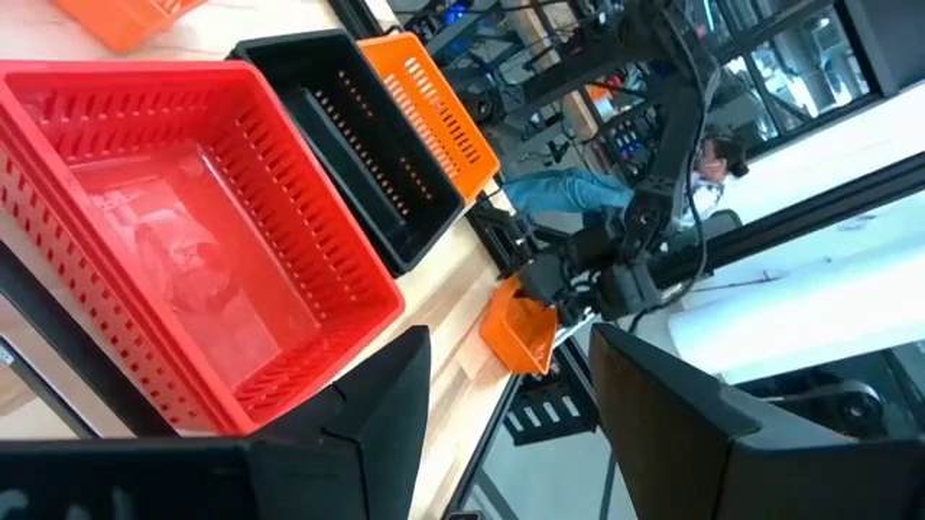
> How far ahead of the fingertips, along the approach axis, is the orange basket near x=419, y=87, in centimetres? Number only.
38
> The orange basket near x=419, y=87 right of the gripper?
No.
